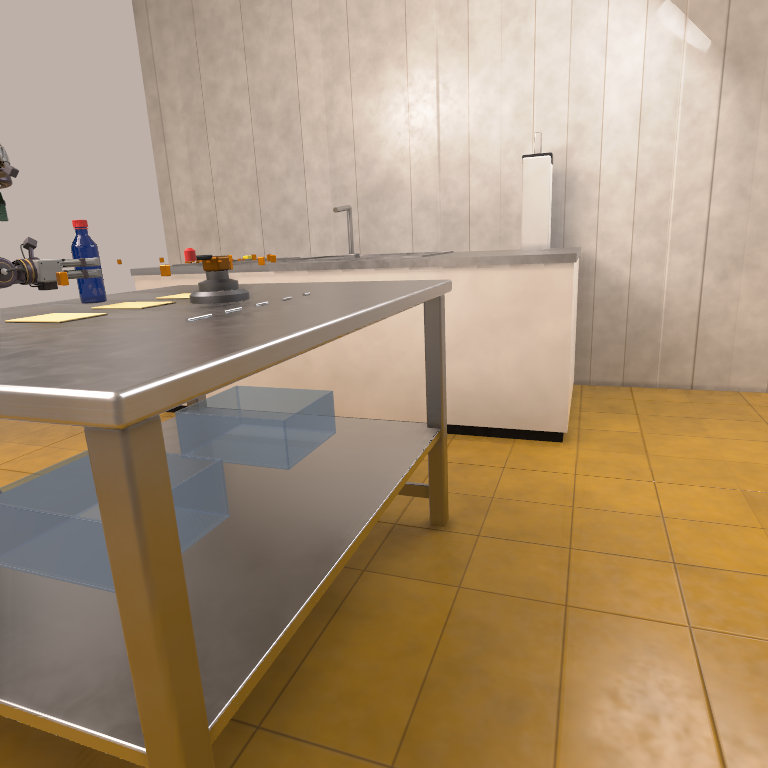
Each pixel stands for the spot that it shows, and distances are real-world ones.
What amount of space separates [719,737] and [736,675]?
0.203m

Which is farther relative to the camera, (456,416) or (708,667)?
(456,416)

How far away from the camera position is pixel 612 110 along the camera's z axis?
10.590 ft

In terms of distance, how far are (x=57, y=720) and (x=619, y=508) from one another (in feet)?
5.983

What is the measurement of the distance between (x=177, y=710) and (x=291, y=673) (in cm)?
72.2

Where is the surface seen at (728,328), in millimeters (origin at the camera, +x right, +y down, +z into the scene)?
(2070, -333, 3304)

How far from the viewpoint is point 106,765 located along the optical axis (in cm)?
110.1

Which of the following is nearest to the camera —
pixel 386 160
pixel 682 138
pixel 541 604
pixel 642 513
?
pixel 541 604

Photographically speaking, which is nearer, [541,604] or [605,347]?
[541,604]

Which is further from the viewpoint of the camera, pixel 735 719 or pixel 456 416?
pixel 456 416

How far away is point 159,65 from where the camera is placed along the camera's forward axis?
4.157m

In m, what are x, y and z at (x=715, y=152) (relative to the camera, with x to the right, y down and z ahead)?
(1.874, -1.308, 3.108)

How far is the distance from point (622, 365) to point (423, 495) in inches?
86.58

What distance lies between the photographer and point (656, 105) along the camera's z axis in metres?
3.148

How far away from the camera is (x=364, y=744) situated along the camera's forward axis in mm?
1120

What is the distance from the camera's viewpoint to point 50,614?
3.233ft

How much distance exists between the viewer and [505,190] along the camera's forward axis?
3.539 metres

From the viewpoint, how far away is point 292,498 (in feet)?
4.571

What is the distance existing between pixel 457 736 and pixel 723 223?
3.197m

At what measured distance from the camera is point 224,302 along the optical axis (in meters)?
1.365

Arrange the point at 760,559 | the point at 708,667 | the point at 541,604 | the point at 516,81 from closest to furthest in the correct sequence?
1. the point at 708,667
2. the point at 541,604
3. the point at 760,559
4. the point at 516,81

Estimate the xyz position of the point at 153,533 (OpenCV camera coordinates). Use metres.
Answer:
(-0.255, 0.165, 0.608)

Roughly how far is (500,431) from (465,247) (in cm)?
149.6
